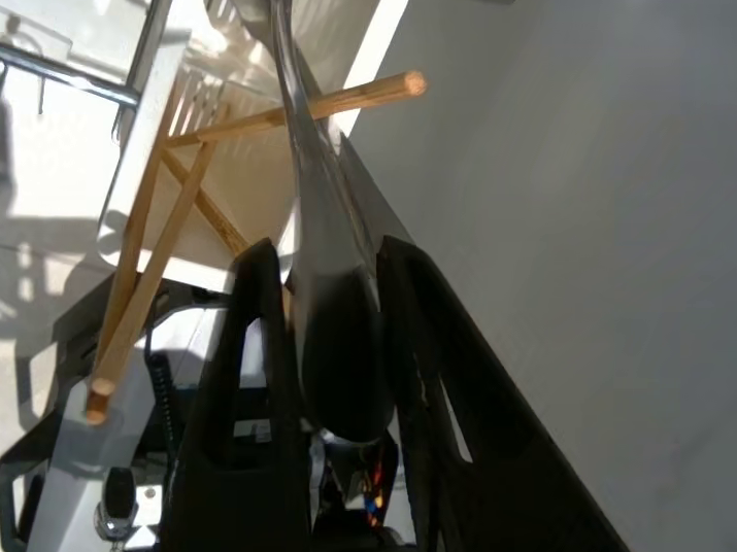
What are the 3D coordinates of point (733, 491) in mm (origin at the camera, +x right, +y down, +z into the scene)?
(77, 46, 150)

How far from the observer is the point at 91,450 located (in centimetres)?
66.7

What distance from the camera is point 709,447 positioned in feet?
0.518

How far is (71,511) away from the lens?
0.689 m

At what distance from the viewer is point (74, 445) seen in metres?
0.665

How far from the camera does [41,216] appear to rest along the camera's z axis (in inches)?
30.41

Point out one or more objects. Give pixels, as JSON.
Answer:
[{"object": "white utensil caddy", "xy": [202, 123]}, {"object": "silver fork", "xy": [326, 227]}, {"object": "chopsticks", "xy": [151, 245]}]

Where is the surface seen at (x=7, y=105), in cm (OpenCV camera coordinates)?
(-40.9, -19.4, 71.1)

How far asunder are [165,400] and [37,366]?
0.317 meters

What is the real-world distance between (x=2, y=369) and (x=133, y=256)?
755 mm

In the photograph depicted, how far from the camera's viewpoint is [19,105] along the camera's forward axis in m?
0.715

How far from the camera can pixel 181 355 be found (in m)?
0.677

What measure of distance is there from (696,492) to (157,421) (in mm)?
612

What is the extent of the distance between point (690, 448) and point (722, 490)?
1.1 centimetres

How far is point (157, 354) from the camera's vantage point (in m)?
0.666
